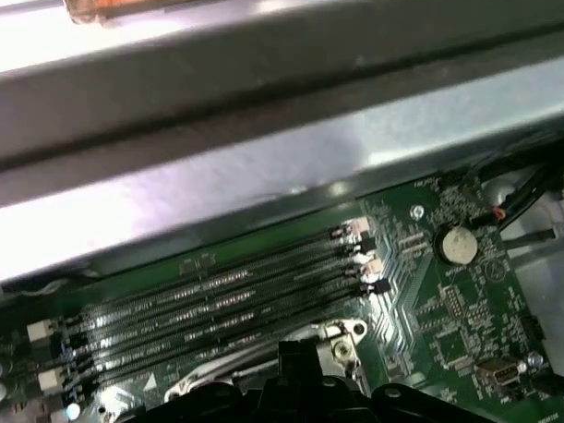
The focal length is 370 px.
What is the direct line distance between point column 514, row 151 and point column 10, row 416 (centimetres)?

About 30.3 centimetres.

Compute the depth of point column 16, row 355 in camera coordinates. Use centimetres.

About 16.1 centimetres.

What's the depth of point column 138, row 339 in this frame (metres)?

About 0.168 metres.

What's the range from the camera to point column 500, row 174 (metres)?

About 0.228 metres.

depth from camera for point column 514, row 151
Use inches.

About 9.0 inches.

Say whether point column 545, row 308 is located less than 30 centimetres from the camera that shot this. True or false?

True.

